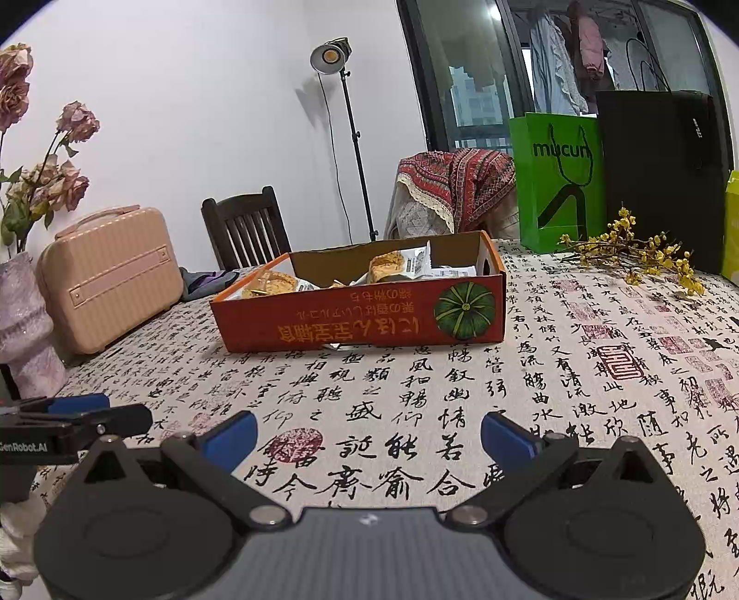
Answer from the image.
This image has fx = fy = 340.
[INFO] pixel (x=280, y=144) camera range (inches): 55
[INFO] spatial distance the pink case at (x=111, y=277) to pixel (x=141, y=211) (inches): 6
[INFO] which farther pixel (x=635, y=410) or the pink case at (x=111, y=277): pink case at (x=111, y=277)
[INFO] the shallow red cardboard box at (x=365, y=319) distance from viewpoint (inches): 13
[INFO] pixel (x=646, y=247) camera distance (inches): 17
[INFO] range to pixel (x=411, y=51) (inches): 60
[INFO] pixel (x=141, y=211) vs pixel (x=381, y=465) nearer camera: pixel (x=381, y=465)
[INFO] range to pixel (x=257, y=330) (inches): 15
